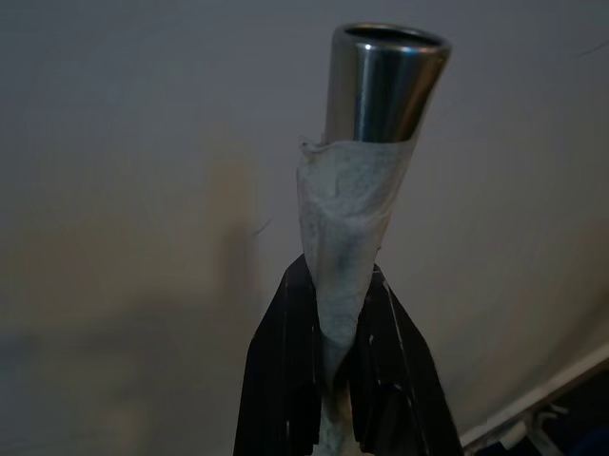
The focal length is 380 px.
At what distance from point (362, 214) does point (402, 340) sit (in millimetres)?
26

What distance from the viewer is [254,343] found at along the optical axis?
0.073 m

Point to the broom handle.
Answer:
(380, 105)

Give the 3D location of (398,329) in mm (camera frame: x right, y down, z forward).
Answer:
(18, 19, 73)

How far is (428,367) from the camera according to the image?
6.9 cm

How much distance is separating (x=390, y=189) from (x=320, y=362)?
0.112 feet

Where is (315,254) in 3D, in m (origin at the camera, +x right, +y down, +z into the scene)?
(0.002, 0.004, 0.068)

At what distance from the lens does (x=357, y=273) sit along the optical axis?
6.8 centimetres

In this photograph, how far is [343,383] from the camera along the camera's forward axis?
78 mm

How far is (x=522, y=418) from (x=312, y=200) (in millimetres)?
982

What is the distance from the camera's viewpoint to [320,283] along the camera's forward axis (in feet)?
0.233

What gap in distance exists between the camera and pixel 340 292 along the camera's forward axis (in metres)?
0.070

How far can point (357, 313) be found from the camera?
0.242 ft

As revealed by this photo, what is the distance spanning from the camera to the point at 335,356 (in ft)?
0.248
